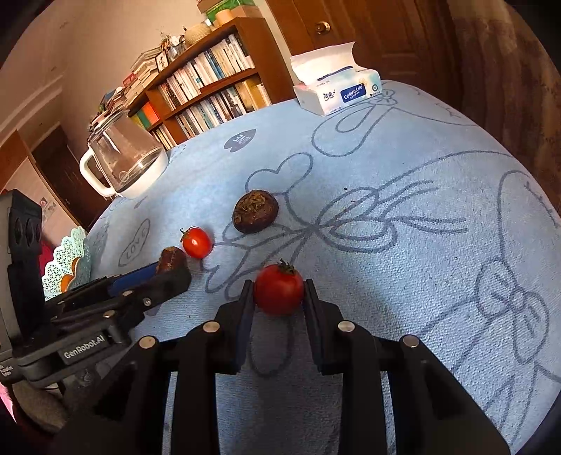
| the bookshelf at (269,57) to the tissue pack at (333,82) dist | 79.5 cm |
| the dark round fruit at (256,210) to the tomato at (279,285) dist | 7.8 cm |
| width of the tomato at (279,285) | 2.8 cm |
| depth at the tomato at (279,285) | 10.9 cm |
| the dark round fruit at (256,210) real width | 4.0 cm |
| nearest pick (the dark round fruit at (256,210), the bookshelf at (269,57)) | The dark round fruit |
